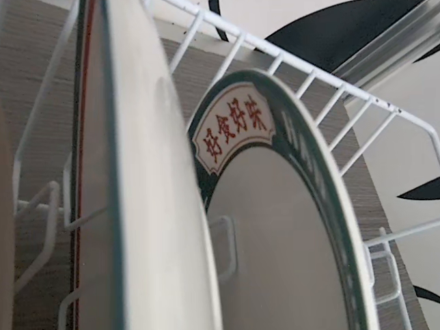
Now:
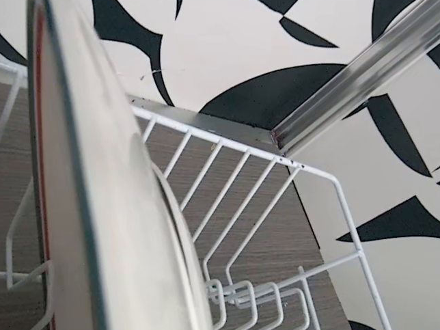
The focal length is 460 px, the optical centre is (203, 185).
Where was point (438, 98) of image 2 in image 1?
out of view
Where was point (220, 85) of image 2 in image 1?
[281, 18]
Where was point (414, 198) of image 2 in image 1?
out of view
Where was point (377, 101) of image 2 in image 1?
out of view
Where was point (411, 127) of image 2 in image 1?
out of view
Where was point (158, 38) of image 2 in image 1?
out of view
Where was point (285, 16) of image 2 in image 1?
out of view
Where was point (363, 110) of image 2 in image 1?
out of view
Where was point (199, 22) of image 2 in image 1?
out of view
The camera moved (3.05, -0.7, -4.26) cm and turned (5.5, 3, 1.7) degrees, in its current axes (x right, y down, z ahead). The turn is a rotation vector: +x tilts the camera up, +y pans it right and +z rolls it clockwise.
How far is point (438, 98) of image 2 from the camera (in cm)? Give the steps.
Match in image 1: out of view, so can't triangulate
Depth ≈ 51.4 cm
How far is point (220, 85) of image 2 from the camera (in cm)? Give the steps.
Match in image 1: (281, 18)
Lens distortion: small, but non-square pixels can throw off triangulation
Depth ≈ 51.3 cm
